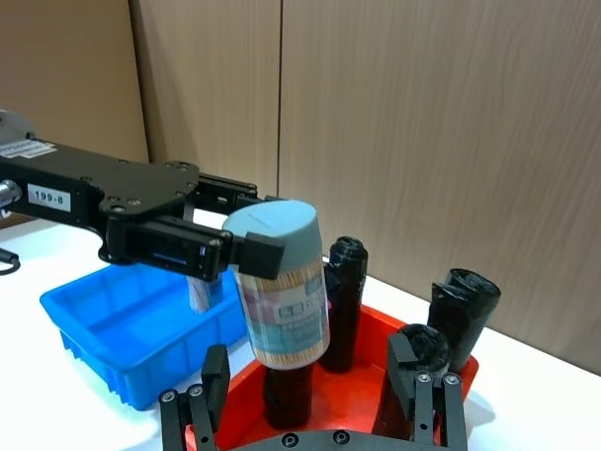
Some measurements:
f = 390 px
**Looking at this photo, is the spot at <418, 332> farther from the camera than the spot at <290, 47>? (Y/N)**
N.

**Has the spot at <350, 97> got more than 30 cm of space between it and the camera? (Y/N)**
Y.

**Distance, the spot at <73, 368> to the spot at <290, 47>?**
51.9 cm.

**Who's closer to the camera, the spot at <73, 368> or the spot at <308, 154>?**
The spot at <73, 368>.

